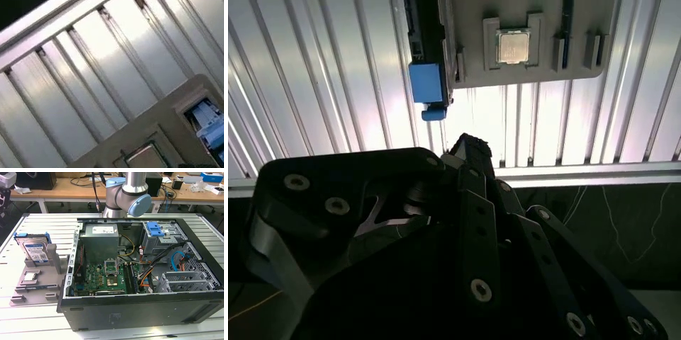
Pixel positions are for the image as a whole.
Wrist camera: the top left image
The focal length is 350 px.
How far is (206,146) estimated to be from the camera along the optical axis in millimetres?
222

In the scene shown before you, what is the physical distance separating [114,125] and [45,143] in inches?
3.03

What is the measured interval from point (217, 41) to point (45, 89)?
0.193m

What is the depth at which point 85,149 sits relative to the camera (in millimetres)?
391

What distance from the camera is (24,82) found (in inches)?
15.59

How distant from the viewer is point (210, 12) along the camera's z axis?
14.29 inches

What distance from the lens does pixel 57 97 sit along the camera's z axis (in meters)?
0.392

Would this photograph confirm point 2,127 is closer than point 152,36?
No

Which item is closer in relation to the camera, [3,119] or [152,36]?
[152,36]

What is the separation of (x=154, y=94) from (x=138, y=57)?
44 mm

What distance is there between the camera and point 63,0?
0.382 meters

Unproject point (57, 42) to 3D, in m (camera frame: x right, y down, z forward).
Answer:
(-0.058, -0.046, 0.390)

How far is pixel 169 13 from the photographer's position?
0.371m

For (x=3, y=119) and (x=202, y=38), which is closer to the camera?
(x=202, y=38)

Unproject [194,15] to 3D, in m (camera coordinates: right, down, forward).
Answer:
(0.090, -0.074, 0.367)

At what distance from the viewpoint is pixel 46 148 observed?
0.397 m

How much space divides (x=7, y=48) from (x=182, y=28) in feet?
0.633
